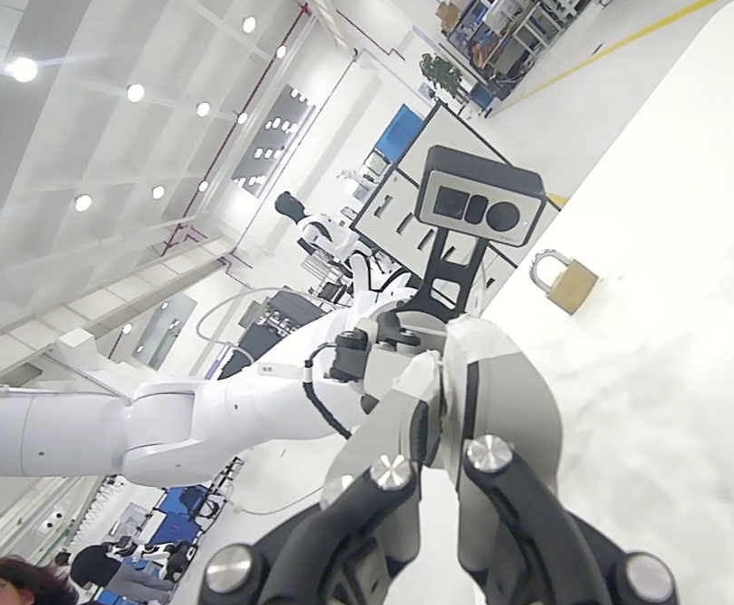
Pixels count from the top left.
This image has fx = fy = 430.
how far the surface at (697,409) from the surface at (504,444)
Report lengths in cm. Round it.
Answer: 21 centimetres
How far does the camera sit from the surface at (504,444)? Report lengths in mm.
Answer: 79 millimetres
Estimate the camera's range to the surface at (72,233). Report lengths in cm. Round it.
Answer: 492 centimetres
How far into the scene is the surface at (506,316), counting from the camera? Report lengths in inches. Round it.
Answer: 20 inches
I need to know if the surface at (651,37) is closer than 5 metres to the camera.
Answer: Yep
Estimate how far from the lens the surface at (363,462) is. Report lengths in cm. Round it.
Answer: 9 centimetres
